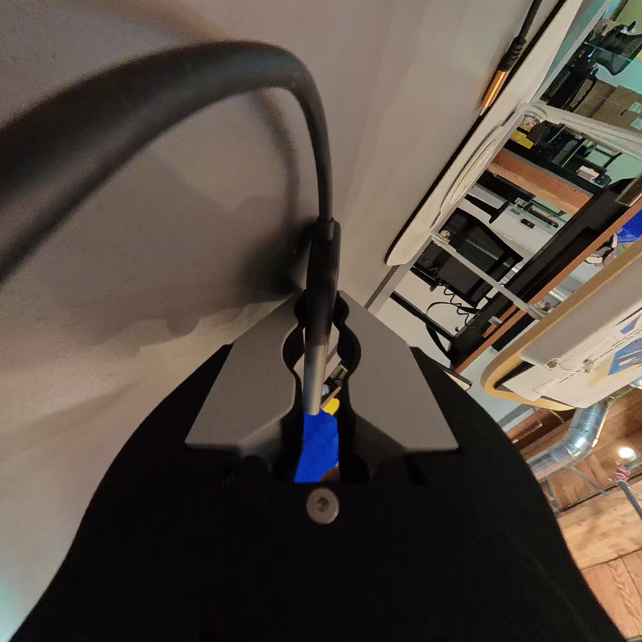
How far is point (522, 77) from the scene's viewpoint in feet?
0.684

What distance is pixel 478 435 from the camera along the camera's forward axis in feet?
0.217

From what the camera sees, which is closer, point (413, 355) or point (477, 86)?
point (413, 355)

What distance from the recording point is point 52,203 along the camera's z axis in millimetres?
41

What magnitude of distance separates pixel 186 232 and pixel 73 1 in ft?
0.127

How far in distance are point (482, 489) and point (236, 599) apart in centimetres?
4.9

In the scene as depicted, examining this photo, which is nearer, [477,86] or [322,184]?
[322,184]

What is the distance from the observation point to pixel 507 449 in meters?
0.063

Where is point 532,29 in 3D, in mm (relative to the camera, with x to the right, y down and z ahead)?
(133, -183, 169)

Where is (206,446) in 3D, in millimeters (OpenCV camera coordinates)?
(-27, 29, 63)

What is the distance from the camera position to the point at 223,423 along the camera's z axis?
0.068m

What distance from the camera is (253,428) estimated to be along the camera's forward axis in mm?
67

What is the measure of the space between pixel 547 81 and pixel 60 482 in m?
0.572

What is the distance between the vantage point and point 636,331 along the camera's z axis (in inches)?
10.62

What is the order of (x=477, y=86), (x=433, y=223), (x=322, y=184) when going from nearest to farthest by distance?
(x=322, y=184)
(x=477, y=86)
(x=433, y=223)

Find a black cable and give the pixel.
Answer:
(321,295)

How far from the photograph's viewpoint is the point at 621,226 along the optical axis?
1079mm

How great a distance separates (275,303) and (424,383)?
0.082 meters
